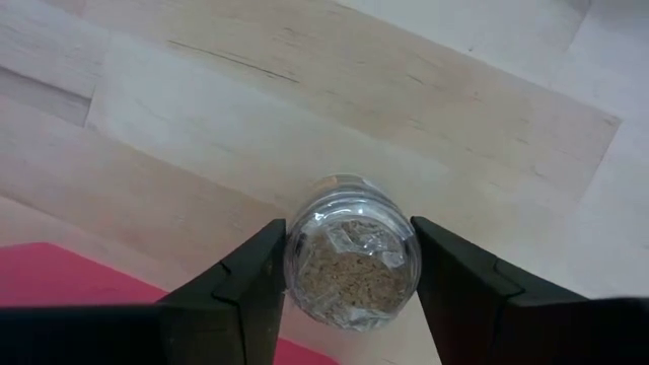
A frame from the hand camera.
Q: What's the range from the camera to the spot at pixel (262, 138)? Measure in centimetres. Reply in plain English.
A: The spot at pixel (262, 138) sits 14.9 centimetres from the camera.
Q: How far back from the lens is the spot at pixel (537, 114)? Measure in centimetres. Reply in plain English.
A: Measured from the camera, the spot at pixel (537, 114) is 14.3 centimetres away.
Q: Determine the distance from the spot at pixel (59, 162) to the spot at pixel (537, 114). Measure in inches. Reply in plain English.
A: The vector from the spot at pixel (59, 162) to the spot at pixel (537, 114) has a length of 8.7 inches.
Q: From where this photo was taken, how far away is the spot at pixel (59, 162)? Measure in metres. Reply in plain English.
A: Relative to the camera, the spot at pixel (59, 162) sits at a depth of 0.154 metres.
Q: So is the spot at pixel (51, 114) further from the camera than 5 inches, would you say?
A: yes
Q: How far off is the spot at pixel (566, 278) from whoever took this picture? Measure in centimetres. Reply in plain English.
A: Measured from the camera, the spot at pixel (566, 278) is 15.2 centimetres away.
